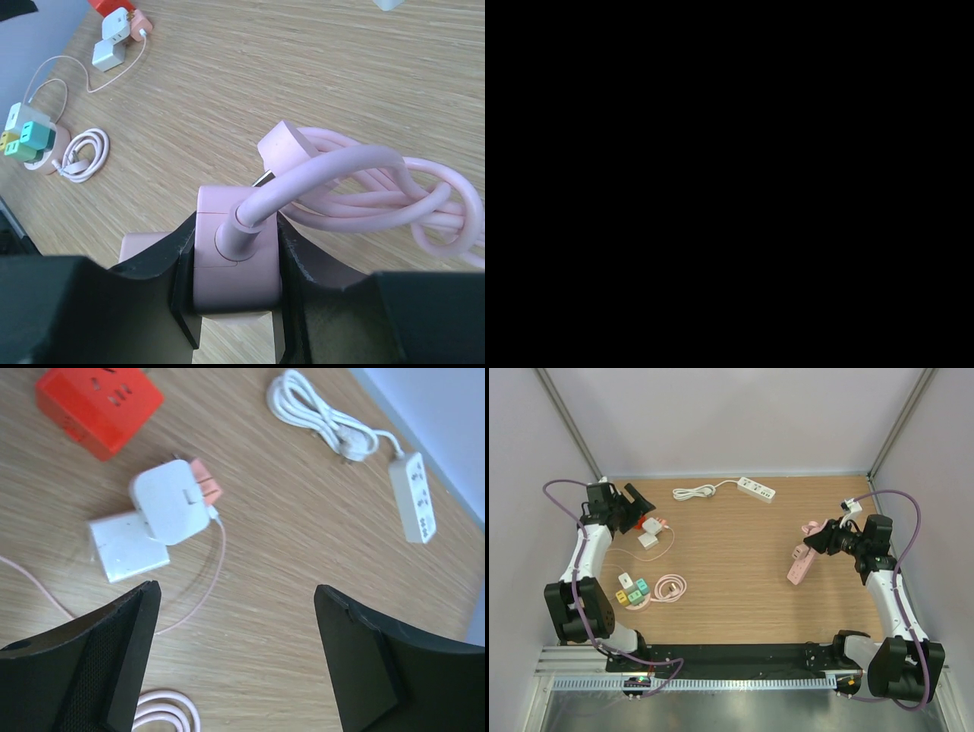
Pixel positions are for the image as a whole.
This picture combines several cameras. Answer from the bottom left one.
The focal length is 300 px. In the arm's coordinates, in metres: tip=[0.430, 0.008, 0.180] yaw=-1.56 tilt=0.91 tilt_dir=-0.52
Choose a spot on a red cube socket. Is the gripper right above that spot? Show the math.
Red cube socket: pixel (99, 402)
Going straight down, the gripper lands at: (153, 555)
Gap right in the picture ≈ -0.043 m
Gap up in the picture ≈ 0.111 m
Picture right, in the arm's axes = (cos(yaw), sin(yaw)) = (cos(-1.56), sin(-1.56)) = (0.011, -1.000)
Picture up, in the arm's axes = (-sin(yaw), cos(yaw)) = (1.000, 0.011)
Move = gap right * picture right + gap up * picture up = -0.043 * (0.011, -1.000) + 0.111 * (1.000, 0.011) = (0.111, 0.044) m
Goal = tip + move = (0.430, 0.008) + (0.111, 0.044) = (0.541, 0.052) m
Length of the move = sqrt(0.111^2 + 0.044^2) = 0.119 m
Lined up (within 0.02 m)? 0.119 >= 0.02, so no
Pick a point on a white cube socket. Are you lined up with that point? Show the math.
White cube socket: pixel (124, 547)
Going straight down, the gripper lands at: (153, 555)
Gap right in the picture ≈ -0.024 m
Gap up in the picture ≈ 0.008 m
Picture right, in the arm's axes = (cos(yaw), sin(yaw)) = (cos(-1.56), sin(-1.56)) = (0.011, -1.000)
Picture up, in the arm's axes = (-sin(yaw), cos(yaw)) = (1.000, 0.011)
Move = gap right * picture right + gap up * picture up = -0.024 * (0.011, -1.000) + 0.008 * (1.000, 0.011) = (0.008, 0.024) m
Goal = tip + move = (0.430, 0.008) + (0.008, 0.024) = (0.438, 0.032) m
Length of the move = sqrt(0.008^2 + 0.024^2) = 0.025 m
Lined up (within 0.02 m)? 0.025 >= 0.02, so no
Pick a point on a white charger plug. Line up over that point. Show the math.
White charger plug: pixel (171, 504)
Going straight down, the gripper lands at: (153, 555)
Gap right in the picture ≈ 0.011 m
Gap up in the picture ≈ 0.045 m
Picture right, in the arm's axes = (cos(yaw), sin(yaw)) = (cos(-1.56), sin(-1.56)) = (0.011, -1.000)
Picture up, in the arm's axes = (-sin(yaw), cos(yaw)) = (1.000, 0.011)
Move = gap right * picture right + gap up * picture up = 0.011 * (0.011, -1.000) + 0.045 * (1.000, 0.011) = (0.045, -0.011) m
Goal = tip + move = (0.430, 0.008) + (0.045, -0.011) = (0.475, -0.003) m
Length of the move = sqrt(0.045^2 + (-0.011)^2) = 0.046 m
Lined up before moving (within 0.02 m)? 0.046 >= 0.02, so no
